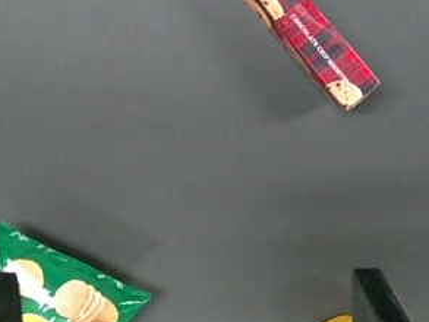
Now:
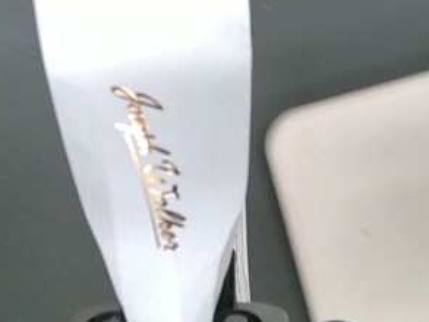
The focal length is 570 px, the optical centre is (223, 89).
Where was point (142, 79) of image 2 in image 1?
out of view
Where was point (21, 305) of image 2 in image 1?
[268, 151]
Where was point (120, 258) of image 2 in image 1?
moved
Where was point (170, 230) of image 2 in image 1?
out of view
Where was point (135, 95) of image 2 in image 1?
out of view
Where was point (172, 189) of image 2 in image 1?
out of view
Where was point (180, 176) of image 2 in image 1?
out of view
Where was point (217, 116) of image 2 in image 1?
out of view
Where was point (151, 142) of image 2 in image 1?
out of view
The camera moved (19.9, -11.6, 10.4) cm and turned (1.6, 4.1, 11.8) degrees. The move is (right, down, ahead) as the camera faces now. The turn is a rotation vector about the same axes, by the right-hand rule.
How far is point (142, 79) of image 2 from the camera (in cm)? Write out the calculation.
Match in image 1: out of view, so can't triangulate
Estimated depth ≈ 11.1 cm
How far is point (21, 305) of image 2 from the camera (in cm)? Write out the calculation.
Match in image 1: (268, 151)
Lens distortion: small
Without the rotation = (268, 151) rotated by (-1.6, -4.1, -11.8) degrees = (241, 160)
Parallax in x = 241 - 21 = 220 px
Pixels from centre = 241 - 223 = 18 px
Depth = (focal length * move right - pixels from centre * move ahead) / parallax = (570 * 19.9 - 18 * 10.4) / 220 = (11343 - 187.2) / 220 = 11155.8 / 220 = 50.7 cm
